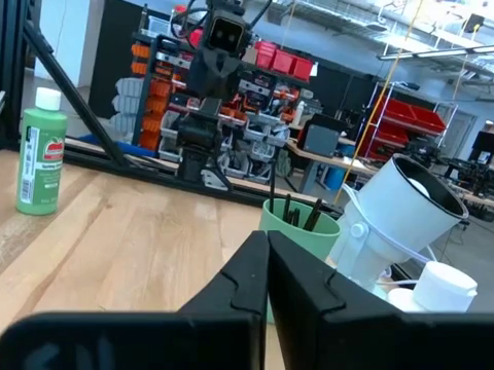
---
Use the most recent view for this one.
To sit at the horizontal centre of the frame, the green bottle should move right.
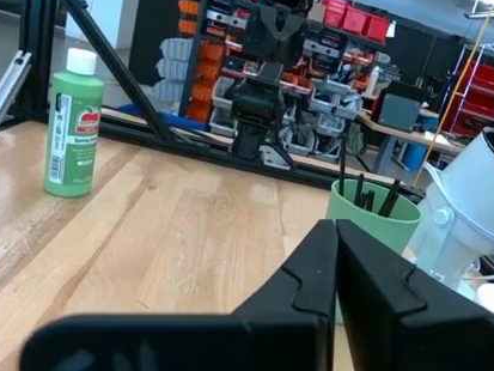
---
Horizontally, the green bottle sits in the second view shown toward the left.
